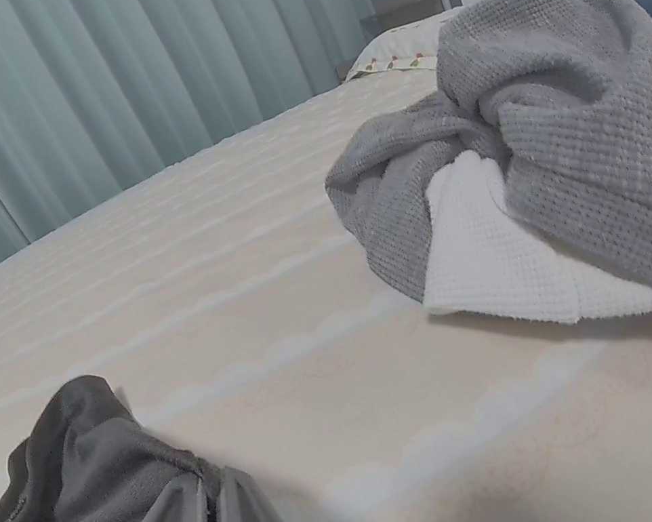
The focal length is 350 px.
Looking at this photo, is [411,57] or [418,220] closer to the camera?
[418,220]

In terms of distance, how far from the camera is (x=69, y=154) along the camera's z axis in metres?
0.97

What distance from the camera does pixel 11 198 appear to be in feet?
3.01

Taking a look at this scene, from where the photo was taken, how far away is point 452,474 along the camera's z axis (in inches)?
3.99

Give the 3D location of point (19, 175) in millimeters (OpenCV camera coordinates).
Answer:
(-1040, -342, 908)

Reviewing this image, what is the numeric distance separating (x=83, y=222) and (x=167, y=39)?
2.366 feet

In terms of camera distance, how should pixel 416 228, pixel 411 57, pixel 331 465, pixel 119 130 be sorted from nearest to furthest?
pixel 331 465 → pixel 416 228 → pixel 411 57 → pixel 119 130

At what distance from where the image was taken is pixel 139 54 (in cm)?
97.4

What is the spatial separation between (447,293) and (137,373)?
16.8 centimetres

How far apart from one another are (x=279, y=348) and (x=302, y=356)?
15mm

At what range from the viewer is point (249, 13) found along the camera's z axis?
42.99 inches

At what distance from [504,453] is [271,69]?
1.34 m

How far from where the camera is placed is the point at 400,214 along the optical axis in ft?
0.62

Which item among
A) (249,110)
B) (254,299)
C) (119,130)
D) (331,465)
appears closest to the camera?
(331,465)

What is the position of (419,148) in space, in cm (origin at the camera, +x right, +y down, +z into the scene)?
(5.7, -6.5, 21.0)

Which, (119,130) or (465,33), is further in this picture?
(119,130)

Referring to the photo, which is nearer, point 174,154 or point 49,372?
point 49,372

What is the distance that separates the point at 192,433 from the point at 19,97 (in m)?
1.34

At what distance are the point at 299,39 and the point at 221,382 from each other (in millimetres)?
1377

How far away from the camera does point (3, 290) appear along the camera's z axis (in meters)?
0.48

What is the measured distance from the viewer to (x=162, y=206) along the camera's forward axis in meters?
0.52

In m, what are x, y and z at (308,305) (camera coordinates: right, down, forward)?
(-0.009, 0.024, 0.193)

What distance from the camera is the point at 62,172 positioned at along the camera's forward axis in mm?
977
